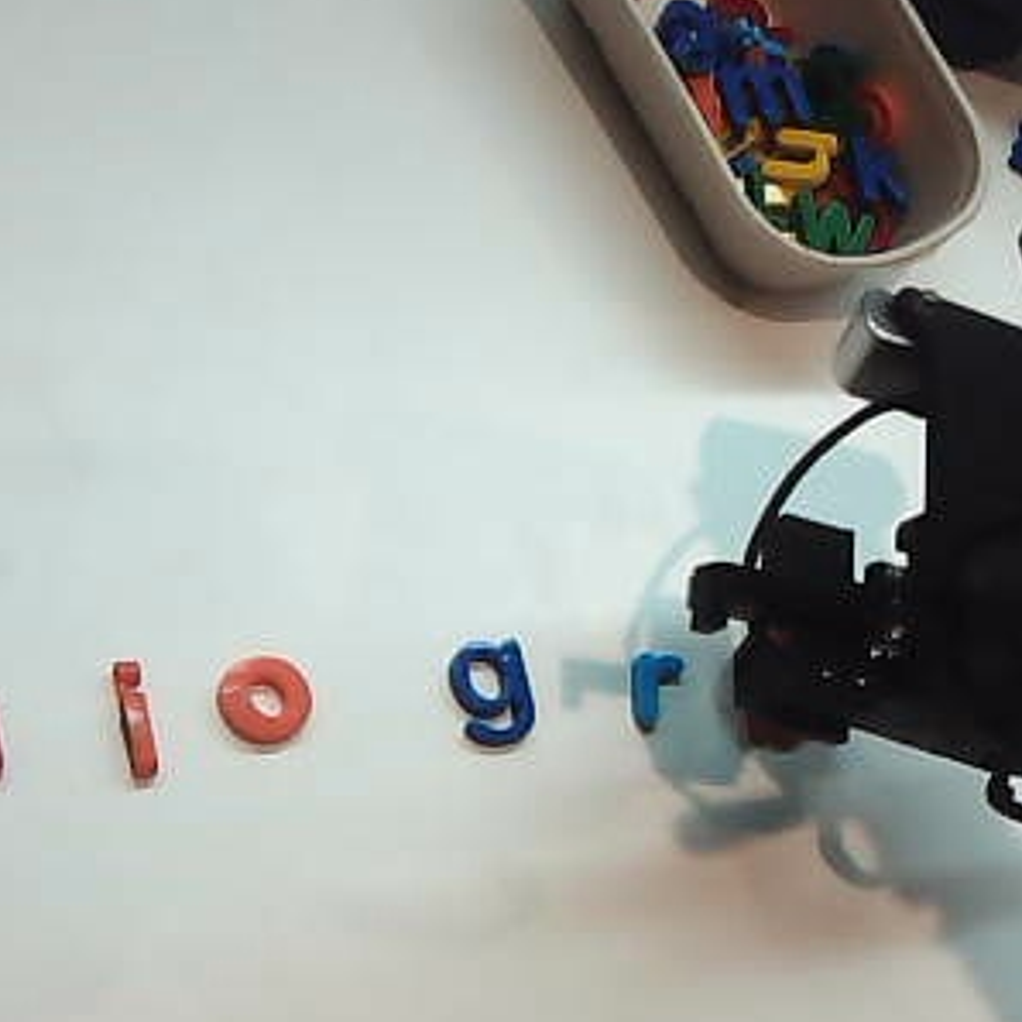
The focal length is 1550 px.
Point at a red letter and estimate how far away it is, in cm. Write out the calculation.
Position in the image: (255, 673)
Edges: (217, 701), (310, 701)
Span in pixels = 310 - 217 = 93 px
Real span ≈ 2.4 cm
Depth = focal length · real span / span in pixels = 1550 · 2.4 / 93 = 40.0 cm
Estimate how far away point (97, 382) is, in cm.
44.8
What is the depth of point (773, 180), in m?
0.563
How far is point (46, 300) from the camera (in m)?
0.450
